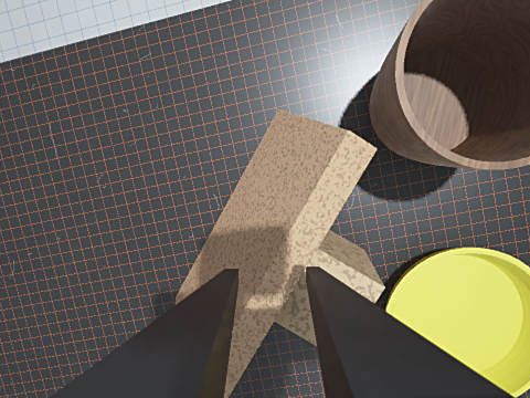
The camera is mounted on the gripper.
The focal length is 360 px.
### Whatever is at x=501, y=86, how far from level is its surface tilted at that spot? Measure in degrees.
Approx. 86°.

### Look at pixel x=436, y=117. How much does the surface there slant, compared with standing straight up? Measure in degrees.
Approx. 90°.

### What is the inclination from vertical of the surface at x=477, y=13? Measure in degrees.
Approx. 2°.

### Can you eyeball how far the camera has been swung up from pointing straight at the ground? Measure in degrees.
Approx. 10°.

